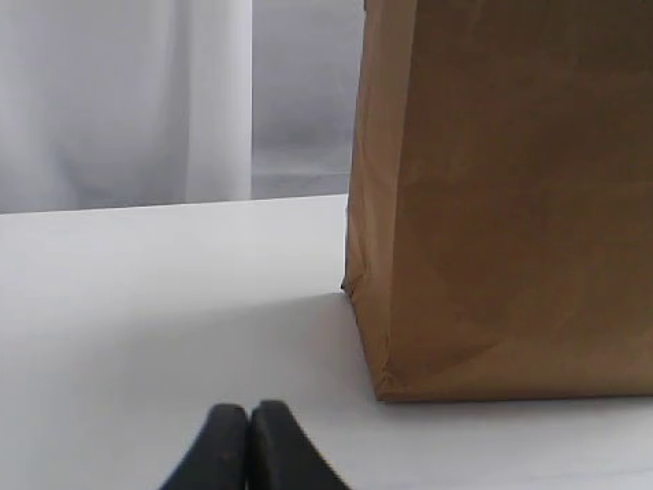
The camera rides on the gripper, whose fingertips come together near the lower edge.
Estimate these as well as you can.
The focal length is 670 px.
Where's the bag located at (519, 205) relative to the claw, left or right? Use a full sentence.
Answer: Relative to the end effector, the bag located at (519, 205) falls on the right.
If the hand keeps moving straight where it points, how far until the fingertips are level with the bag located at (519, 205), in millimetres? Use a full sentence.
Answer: The forward offset of the bag located at (519, 205) from the gripper's fingertips along the tool axis is 223 millimetres.
